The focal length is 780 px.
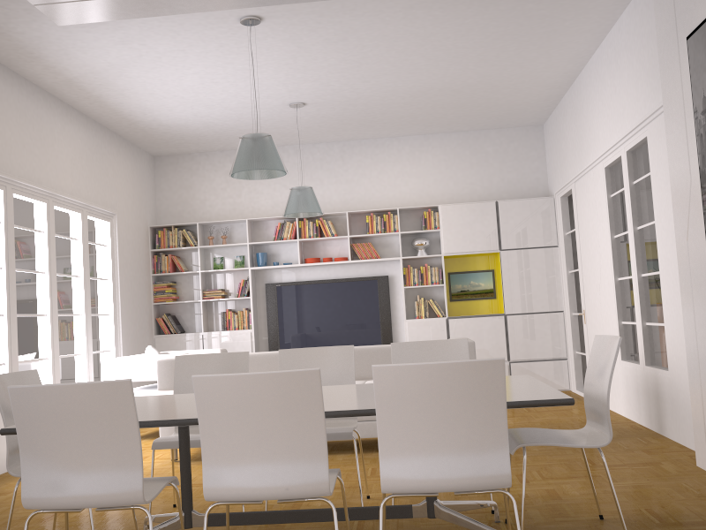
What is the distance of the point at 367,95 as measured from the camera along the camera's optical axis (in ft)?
28.1

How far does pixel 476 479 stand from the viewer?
9.22 feet

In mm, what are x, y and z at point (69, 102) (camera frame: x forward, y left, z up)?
(8112, 2955, 1686)

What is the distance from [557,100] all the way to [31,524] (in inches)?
285

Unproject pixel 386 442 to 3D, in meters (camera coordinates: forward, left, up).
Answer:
(2.86, -0.12, -0.65)

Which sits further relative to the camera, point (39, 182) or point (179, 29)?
point (39, 182)

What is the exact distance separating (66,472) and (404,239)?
7845mm

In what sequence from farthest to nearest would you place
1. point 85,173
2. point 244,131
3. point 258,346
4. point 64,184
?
point 258,346
point 244,131
point 85,173
point 64,184

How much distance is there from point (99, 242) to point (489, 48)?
4.78m

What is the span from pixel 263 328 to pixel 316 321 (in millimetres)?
738

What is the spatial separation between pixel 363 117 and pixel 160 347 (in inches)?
158

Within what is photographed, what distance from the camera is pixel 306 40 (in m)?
6.74

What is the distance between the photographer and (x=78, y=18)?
5.52 metres

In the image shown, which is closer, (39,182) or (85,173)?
(39,182)

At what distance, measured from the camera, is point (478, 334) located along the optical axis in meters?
10.0

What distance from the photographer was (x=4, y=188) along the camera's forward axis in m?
6.75

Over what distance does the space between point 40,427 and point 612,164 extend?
19.5ft

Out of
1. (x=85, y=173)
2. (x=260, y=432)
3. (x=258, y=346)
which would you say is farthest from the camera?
(x=258, y=346)

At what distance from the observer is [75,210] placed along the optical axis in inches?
322

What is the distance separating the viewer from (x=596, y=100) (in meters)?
7.67

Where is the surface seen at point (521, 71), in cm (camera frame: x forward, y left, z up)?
(806, -174, 199)

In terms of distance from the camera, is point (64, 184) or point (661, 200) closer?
point (661, 200)

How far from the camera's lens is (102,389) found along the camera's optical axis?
286cm
